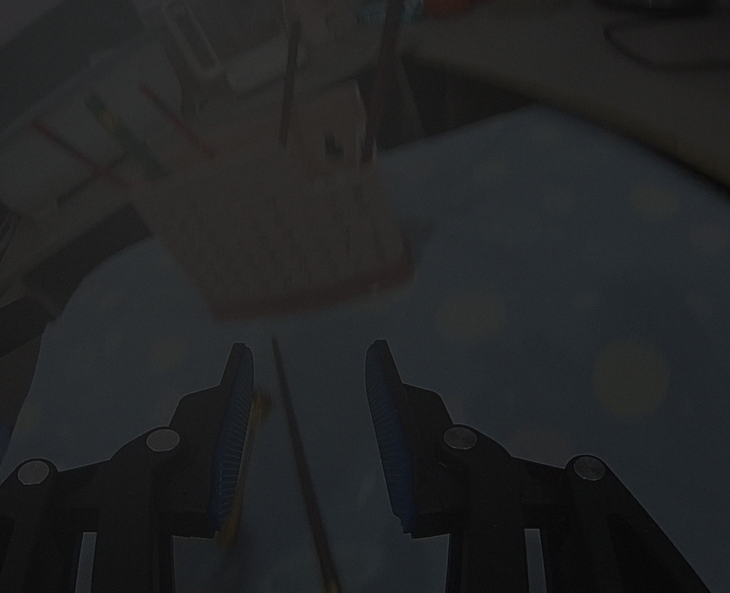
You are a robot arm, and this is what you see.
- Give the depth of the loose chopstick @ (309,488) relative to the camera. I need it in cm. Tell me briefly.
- Close to 25.0cm.
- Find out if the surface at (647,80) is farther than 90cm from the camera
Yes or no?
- no
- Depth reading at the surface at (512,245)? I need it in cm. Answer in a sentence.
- The surface at (512,245) sits about 33.3cm away.
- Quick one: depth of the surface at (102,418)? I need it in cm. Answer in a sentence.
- It's about 33.5cm away.
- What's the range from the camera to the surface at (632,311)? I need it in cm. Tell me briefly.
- 25.7cm or so.
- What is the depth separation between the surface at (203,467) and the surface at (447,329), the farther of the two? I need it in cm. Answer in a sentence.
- I'd say 22.8cm.
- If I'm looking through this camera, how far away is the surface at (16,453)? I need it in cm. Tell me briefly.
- About 32.6cm.
